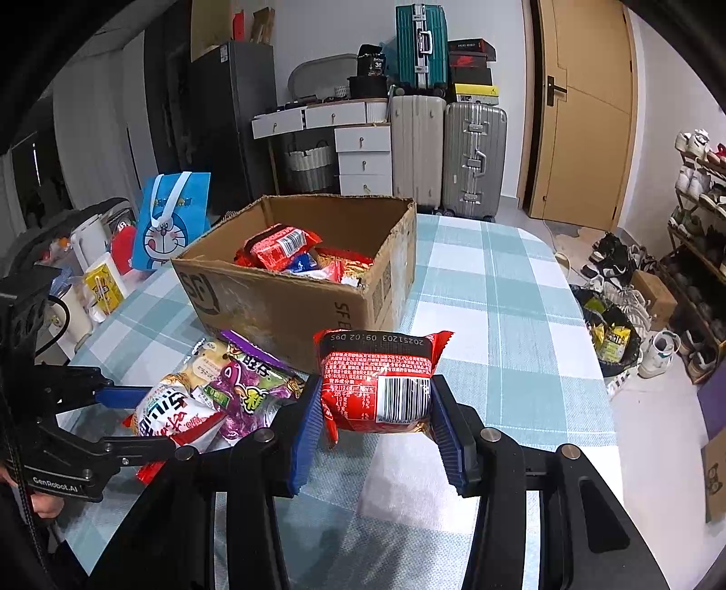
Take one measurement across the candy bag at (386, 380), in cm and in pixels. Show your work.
Physical size ~ 4.5 cm
Endpoints: (322, 388), (431, 375)
Size in the image = sqrt((431 - 322)**2 + (388 - 375)**2) = 110 px
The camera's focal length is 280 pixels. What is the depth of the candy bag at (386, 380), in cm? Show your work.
Distance = focal length * physical size / size in the image = 280 * 4.5 / 110 = 11.5 cm
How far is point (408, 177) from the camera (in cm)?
179.2
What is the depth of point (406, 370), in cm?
11.2
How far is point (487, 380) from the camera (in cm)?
25.4
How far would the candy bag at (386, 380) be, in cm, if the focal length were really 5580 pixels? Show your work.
Distance = focal length * physical size / size in the image = 5580 * 4.5 / 110 = 228.3 cm
